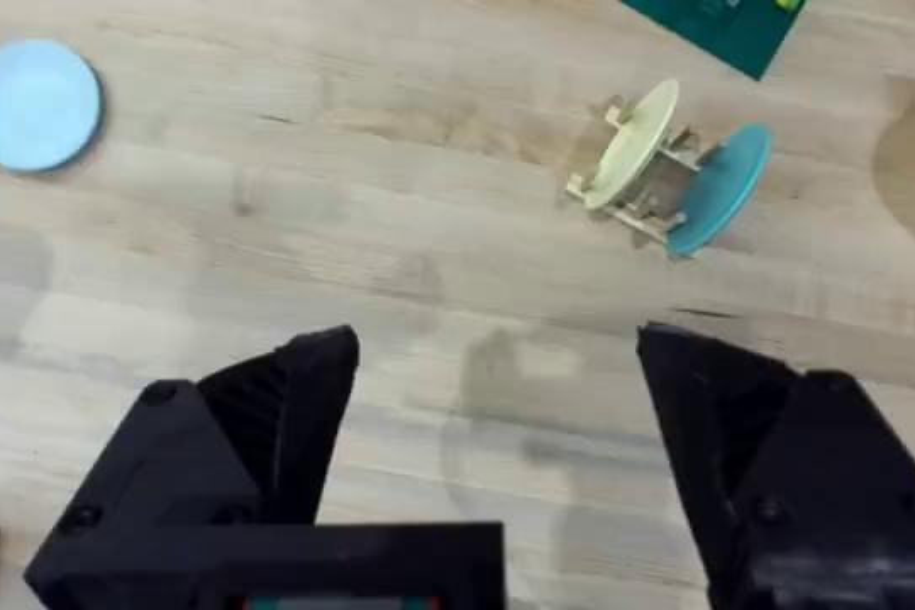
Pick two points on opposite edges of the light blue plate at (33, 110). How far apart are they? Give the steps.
Actual span ~ 11.5 cm
Edge pixels: (33, 41), (33, 170)
Apparent span = 170 - 41 = 129 px
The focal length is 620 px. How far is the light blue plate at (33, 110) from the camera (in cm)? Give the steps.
Depth = focal length * actual span / apparent span = 620 * 11.5 / 129 = 55.3 cm
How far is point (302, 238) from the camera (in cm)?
53.4
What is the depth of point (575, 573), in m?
0.516
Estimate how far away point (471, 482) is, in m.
0.520
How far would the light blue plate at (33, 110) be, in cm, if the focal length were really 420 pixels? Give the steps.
Depth = focal length * actual span / apparent span = 420 * 11.5 / 129 = 37.4 cm
